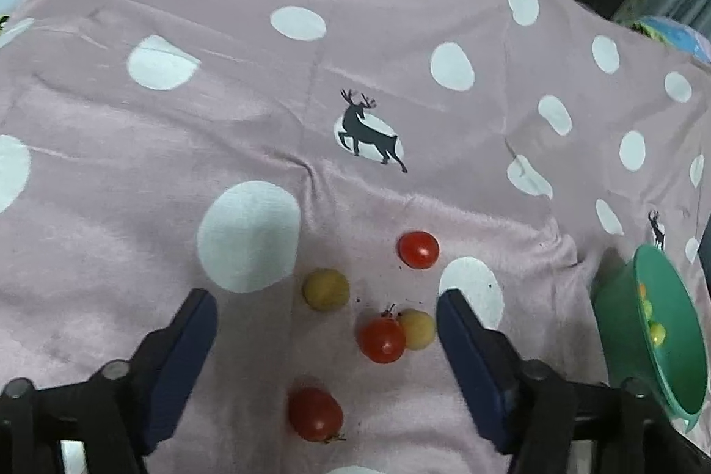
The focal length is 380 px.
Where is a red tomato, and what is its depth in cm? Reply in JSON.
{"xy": [417, 247], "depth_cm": 26.2}
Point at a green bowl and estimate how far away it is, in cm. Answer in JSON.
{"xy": [634, 357], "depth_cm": 22.1}
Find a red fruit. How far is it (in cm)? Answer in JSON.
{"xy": [383, 338], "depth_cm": 20.8}
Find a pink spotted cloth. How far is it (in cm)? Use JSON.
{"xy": [156, 134], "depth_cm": 24.0}
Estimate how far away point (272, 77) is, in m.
0.34
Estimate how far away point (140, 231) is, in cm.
20.5
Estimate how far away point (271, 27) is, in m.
0.39
